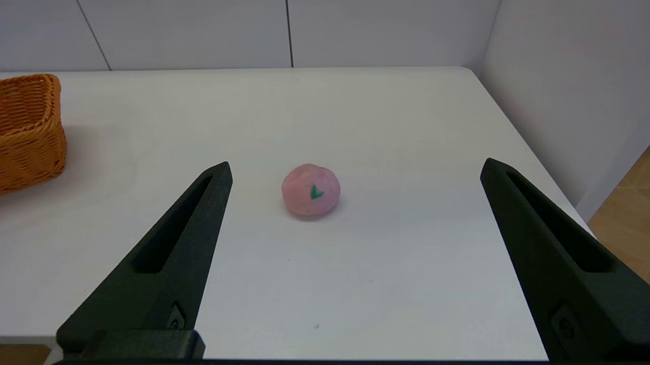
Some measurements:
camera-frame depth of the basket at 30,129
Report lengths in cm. 38.0 cm
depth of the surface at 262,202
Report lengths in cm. 37.2 cm
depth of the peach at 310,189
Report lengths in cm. 32.6 cm
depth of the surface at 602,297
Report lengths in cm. 6.8 cm
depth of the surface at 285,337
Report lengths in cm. 25.3 cm
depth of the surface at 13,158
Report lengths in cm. 37.1 cm
